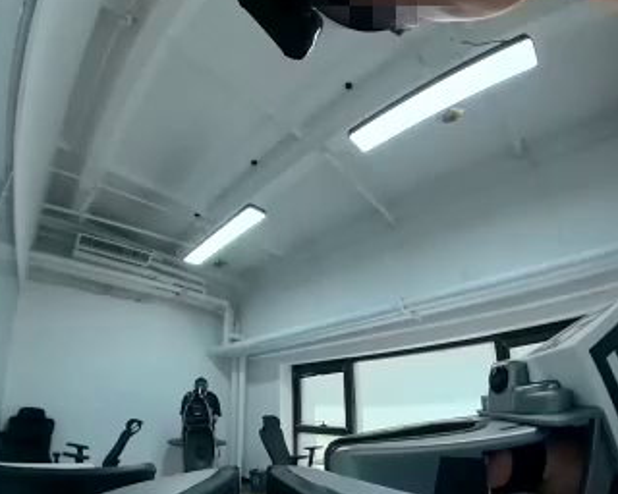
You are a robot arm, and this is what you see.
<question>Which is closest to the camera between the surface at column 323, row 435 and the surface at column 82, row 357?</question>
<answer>surface at column 82, row 357</answer>
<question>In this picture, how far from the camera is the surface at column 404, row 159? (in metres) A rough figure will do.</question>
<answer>2.7</answer>
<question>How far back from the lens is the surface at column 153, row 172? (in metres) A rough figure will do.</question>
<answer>2.6</answer>
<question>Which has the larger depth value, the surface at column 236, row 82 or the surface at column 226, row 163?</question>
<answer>surface at column 226, row 163</answer>
